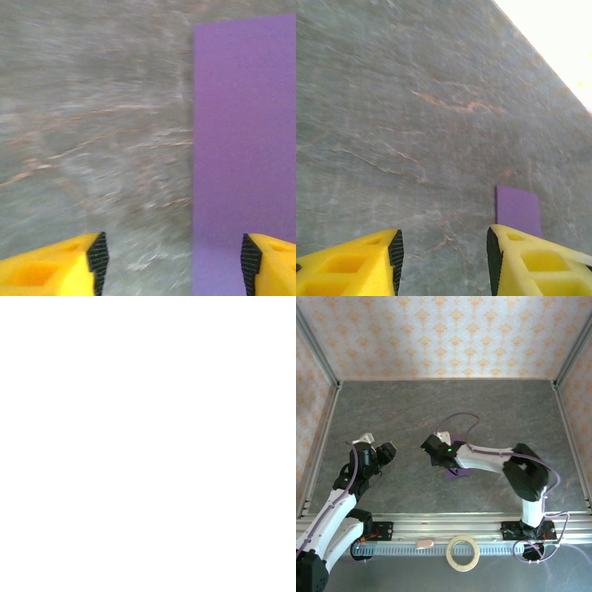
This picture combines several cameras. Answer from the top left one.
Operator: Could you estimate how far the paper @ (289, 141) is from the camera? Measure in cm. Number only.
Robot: 13.1
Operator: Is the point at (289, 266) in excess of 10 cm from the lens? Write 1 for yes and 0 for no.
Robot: 0
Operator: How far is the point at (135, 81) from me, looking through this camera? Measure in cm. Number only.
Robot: 14.6
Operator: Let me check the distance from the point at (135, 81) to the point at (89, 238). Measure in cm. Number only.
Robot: 8.7
